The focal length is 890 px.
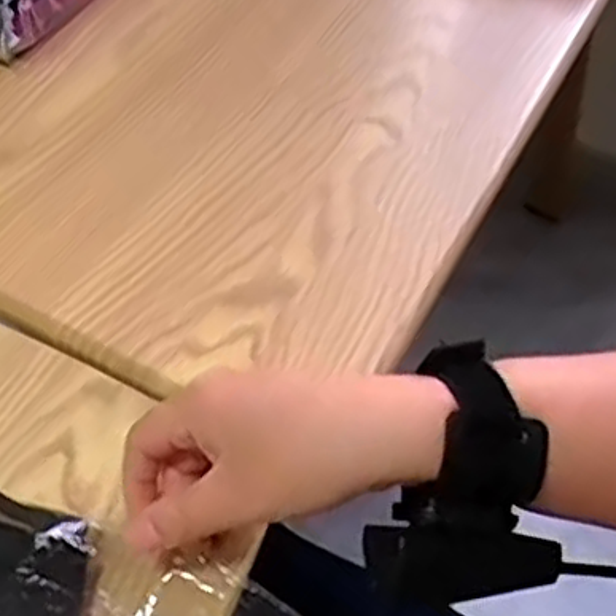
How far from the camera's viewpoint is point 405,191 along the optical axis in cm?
54.3

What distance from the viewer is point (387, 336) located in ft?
1.540

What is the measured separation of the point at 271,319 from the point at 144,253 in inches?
3.26

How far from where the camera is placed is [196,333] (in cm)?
46.8

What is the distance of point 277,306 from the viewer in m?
0.477

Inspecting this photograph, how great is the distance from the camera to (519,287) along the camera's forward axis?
1639 mm

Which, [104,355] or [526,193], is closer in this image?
[104,355]

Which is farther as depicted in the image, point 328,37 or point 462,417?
point 328,37

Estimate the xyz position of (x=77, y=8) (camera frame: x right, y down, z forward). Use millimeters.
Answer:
(-170, -222, 637)

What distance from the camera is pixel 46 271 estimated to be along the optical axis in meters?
0.482

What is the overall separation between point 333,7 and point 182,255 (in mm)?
282

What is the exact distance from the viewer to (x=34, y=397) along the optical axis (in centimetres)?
43.9

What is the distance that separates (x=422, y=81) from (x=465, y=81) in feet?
0.092

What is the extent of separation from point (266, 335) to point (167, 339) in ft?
0.167

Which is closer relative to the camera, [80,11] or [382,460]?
[382,460]

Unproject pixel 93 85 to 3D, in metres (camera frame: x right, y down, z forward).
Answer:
(-0.148, -0.155, 0.600)

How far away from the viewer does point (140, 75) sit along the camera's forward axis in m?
0.615

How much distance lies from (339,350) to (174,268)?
0.339 ft

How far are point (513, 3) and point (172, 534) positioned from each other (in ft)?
1.668

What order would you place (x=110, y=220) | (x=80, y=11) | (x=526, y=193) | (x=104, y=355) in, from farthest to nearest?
1. (x=526, y=193)
2. (x=80, y=11)
3. (x=110, y=220)
4. (x=104, y=355)

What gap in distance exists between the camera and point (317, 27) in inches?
26.15

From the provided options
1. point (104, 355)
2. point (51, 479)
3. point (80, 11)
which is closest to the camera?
point (51, 479)

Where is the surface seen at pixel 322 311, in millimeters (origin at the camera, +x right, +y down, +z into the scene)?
(7, 1, 478)
